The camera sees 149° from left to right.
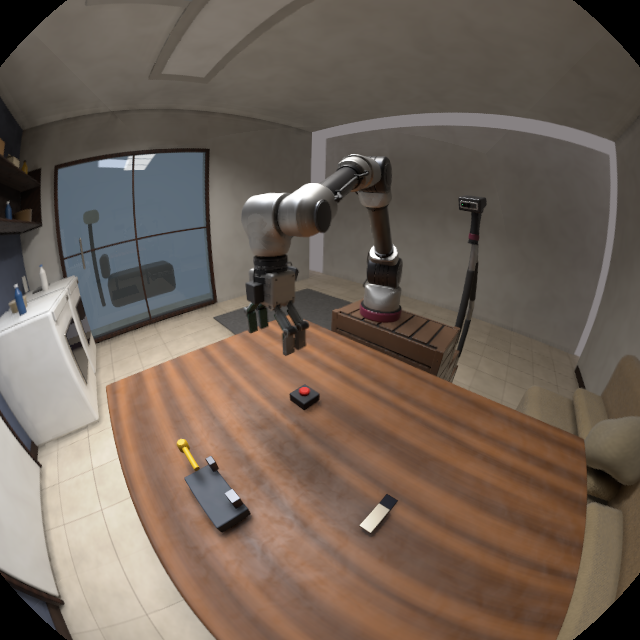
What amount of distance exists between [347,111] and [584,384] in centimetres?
450.6

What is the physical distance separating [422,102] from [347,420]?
11.143 feet

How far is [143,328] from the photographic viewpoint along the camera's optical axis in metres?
2.641

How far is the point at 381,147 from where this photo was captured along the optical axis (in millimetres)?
3297

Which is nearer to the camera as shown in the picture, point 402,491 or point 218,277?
point 402,491

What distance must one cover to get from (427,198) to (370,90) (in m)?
1.806

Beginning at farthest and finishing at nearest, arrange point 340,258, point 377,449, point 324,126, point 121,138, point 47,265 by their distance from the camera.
point 340,258 > point 324,126 > point 121,138 > point 47,265 > point 377,449

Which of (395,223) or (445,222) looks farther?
(395,223)

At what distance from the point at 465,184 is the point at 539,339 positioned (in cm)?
243.7

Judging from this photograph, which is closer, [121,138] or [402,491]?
[402,491]

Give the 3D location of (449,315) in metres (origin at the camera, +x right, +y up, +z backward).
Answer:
(1.889, 0.066, -3.250)

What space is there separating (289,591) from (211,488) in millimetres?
233

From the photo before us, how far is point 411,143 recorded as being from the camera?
9.655ft

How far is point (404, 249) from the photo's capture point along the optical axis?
3699 mm

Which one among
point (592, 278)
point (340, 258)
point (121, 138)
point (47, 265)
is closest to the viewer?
point (47, 265)

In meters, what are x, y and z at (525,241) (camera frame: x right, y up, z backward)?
(2.723, 1.040, -2.340)

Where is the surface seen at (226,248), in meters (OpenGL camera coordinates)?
(-1.355, 1.036, -3.289)

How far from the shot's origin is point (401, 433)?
52.5 centimetres

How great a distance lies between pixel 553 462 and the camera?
0.346 meters

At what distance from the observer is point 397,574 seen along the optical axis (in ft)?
0.745

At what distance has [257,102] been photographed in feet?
7.264

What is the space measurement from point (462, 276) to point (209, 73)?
4009mm

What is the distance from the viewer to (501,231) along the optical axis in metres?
2.546
